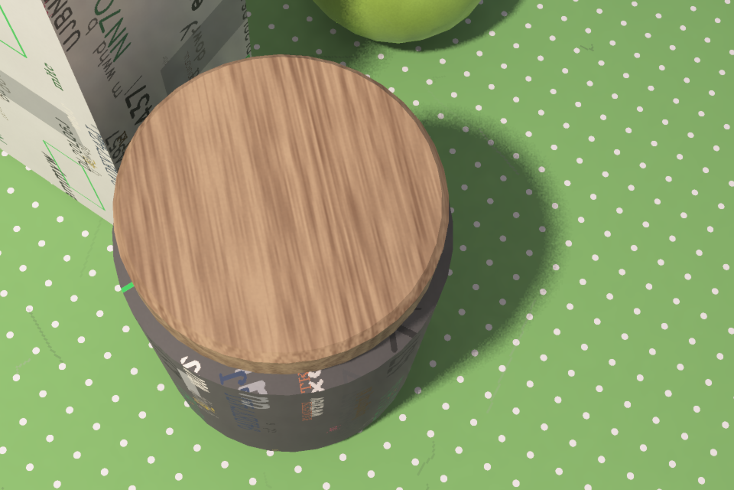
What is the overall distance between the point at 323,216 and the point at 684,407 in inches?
6.84

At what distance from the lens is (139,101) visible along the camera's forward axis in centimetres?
27.1

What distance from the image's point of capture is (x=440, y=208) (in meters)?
0.233

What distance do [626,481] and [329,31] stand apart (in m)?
0.203

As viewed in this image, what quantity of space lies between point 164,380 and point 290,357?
4.92 inches

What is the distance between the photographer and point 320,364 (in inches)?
8.87

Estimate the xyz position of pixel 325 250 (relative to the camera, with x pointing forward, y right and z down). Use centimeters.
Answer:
(22.8, -1.0, 0.1)

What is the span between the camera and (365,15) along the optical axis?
0.342 metres

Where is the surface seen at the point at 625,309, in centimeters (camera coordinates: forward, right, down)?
(34.9, 9.3, 2.3)

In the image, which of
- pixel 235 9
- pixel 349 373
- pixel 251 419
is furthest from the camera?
pixel 235 9

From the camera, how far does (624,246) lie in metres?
0.358

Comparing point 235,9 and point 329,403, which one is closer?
point 329,403

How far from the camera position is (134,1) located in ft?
0.779

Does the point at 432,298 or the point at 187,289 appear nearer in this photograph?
the point at 187,289

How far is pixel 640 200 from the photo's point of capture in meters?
0.365

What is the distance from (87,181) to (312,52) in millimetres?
109

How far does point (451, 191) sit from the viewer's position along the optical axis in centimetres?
36.2
